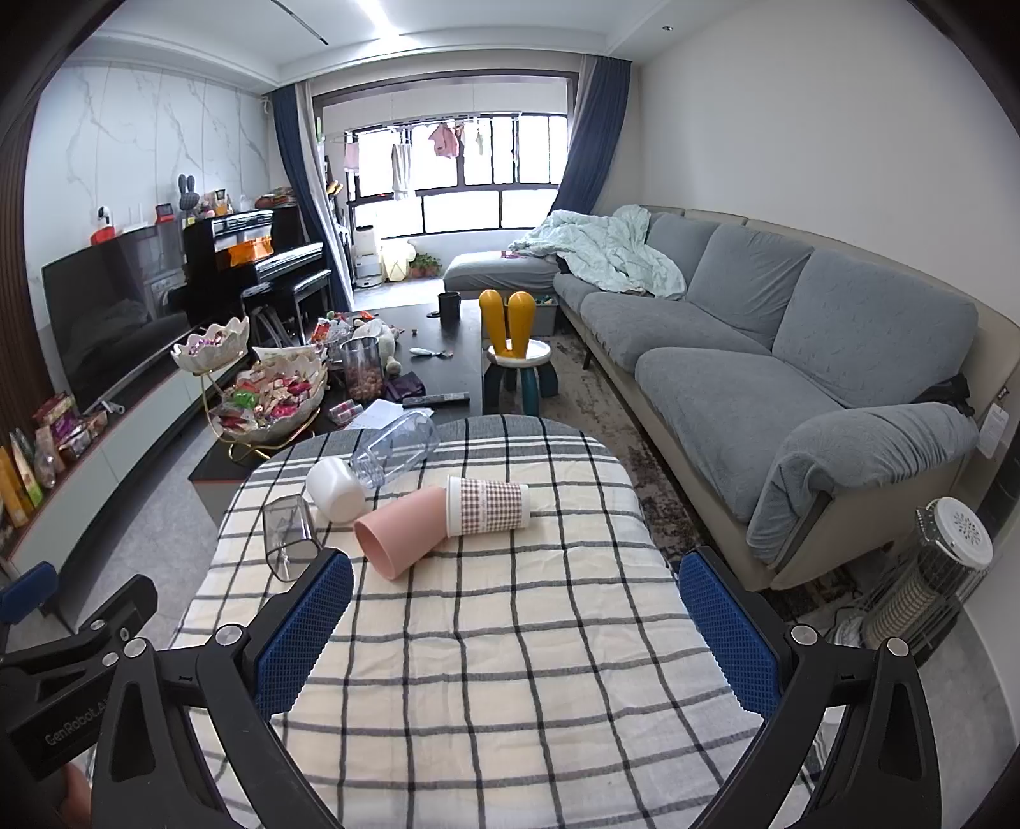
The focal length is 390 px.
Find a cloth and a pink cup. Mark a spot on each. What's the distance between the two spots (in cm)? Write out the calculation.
Cloth: pixel (607, 251), depth: about 216.3 cm
Pink cup: pixel (398, 534), depth: about 37.1 cm
Offset across the image: about 140.5 cm
Depth offset = 216.3 - 37.1 = 179.2 cm
Total distance = sqrt(offset across the image^2 + depth offset^2) = sqrt(140.5^2 + 179.2^2) = 227.7 cm
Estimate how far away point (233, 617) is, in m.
0.321
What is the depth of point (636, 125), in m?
2.462
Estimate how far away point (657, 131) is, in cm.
225.5
